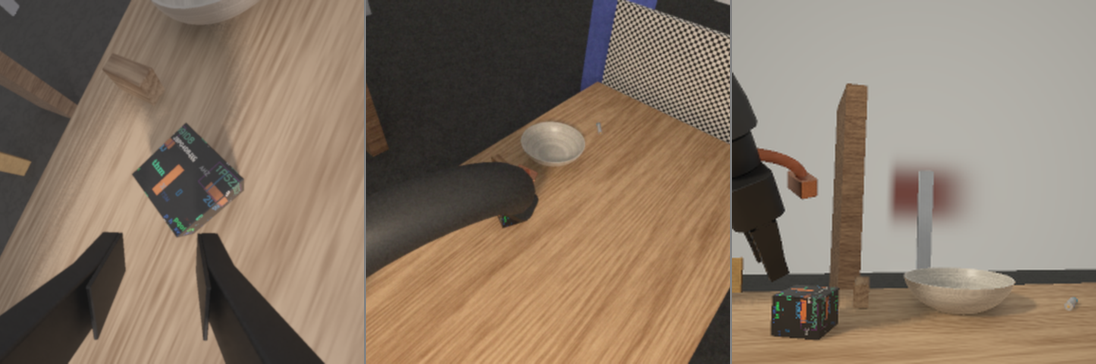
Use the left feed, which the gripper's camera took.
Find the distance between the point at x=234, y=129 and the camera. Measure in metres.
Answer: Roughly 0.189 m.
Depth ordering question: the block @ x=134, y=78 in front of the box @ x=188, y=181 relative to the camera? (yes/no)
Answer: no
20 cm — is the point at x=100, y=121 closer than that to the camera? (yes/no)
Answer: no
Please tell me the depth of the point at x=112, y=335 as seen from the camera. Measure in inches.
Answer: About 7.3 in.
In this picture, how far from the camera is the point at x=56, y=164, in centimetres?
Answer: 26.6 cm.
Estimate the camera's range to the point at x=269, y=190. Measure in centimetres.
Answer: The point at x=269, y=190 sits about 16.6 cm away.
